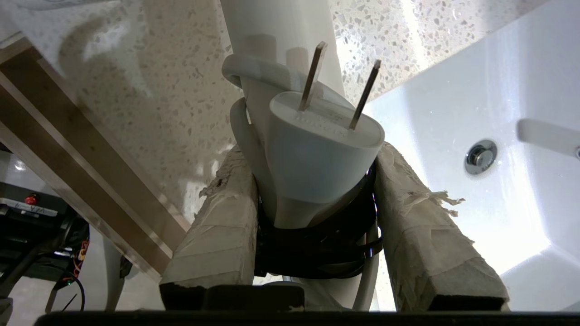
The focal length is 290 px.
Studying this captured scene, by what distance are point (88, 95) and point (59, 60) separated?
0.079ft

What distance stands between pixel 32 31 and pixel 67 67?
0.024 metres

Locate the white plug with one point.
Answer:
(317, 149)

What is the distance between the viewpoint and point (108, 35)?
0.589ft

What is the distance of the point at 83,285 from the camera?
862mm

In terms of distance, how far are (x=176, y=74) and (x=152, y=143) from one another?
0.052m

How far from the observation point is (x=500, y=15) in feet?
0.767

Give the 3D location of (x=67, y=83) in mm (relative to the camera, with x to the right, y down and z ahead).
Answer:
(-142, -51, 183)

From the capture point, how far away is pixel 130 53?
185mm

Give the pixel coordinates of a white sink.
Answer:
[498,113]

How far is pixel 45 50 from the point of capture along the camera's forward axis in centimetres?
17.5

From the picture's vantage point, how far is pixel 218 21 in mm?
191

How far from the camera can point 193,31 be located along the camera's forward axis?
0.190 meters

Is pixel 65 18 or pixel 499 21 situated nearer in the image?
pixel 65 18

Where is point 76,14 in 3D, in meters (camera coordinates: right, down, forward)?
(-0.128, -0.088, 0.172)

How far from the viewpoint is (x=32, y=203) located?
0.762 meters

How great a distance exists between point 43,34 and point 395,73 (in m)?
0.237
